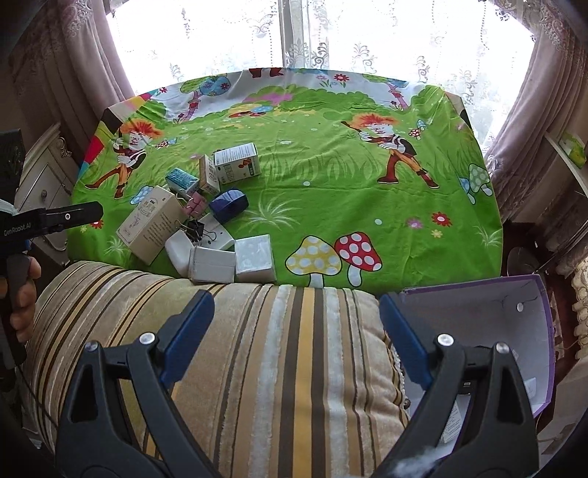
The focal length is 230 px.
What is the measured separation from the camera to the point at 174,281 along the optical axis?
212mm

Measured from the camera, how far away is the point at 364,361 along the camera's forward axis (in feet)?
0.47

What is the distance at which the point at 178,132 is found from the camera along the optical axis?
0.48 m

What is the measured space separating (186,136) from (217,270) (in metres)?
0.40

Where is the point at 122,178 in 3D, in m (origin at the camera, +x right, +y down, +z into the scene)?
(-0.393, -0.113, 0.389)

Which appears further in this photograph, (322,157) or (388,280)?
(322,157)

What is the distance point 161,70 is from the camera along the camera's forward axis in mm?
559

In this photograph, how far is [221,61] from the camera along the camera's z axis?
597 mm

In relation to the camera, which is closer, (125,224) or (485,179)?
(125,224)

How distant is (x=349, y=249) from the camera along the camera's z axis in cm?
27.4

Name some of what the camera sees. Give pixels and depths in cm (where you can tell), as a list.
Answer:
- white cabinet [44,184]
- tall beige box [151,224]: 24.9 cm
- white carton [237,164]: 32.8 cm
- striped cushion [276,349]: 14.0 cm
- open purple box [496,324]

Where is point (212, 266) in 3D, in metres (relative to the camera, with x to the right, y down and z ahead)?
(-0.085, 0.038, 0.215)

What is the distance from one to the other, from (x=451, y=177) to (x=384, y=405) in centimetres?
37.2

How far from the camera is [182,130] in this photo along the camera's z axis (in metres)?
0.49

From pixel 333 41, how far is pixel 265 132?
1.386 ft

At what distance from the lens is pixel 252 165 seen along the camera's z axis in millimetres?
339

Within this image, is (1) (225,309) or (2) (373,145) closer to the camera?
(1) (225,309)

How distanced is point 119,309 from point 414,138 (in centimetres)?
57.4
